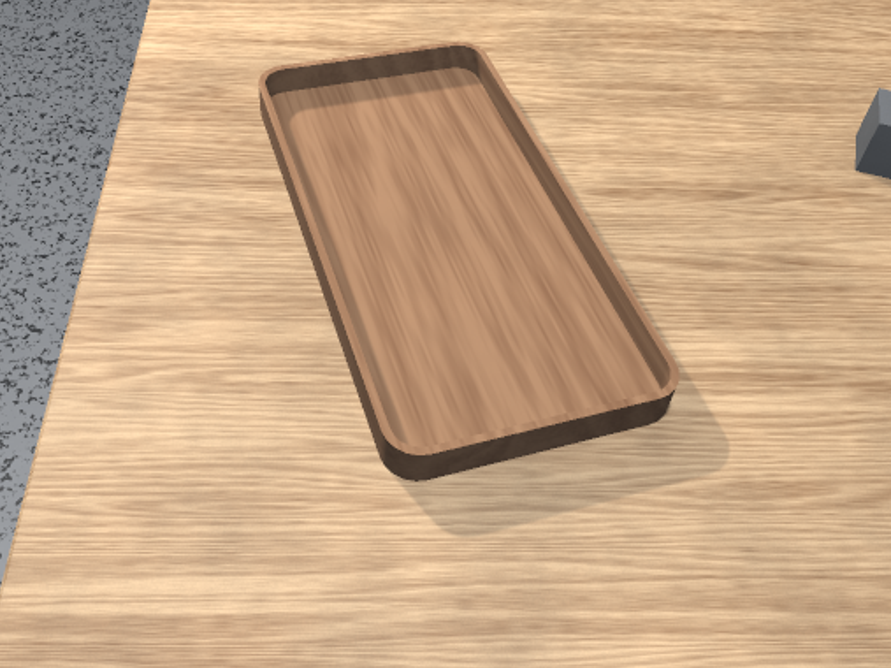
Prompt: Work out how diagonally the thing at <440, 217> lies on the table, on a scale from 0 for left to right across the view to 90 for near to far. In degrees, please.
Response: 71°.

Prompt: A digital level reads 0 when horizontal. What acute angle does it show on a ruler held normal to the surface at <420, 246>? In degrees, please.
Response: 90°.

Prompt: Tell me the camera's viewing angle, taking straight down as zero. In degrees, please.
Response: 40°.

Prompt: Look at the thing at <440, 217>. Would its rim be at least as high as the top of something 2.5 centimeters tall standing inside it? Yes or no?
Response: No.

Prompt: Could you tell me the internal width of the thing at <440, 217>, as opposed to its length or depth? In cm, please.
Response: 12.6 centimeters.

